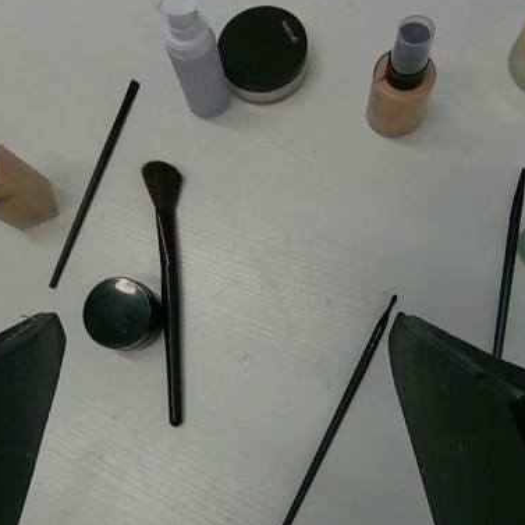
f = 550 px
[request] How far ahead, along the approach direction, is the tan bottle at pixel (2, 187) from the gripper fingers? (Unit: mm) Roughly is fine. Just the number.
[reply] 166
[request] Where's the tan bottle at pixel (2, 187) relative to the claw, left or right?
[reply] left
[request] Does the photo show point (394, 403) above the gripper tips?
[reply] no
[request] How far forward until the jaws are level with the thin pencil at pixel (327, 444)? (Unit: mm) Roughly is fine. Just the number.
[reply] 46
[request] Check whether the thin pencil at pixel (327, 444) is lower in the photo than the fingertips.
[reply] yes
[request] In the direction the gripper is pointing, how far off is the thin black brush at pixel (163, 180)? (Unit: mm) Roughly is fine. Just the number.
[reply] 197
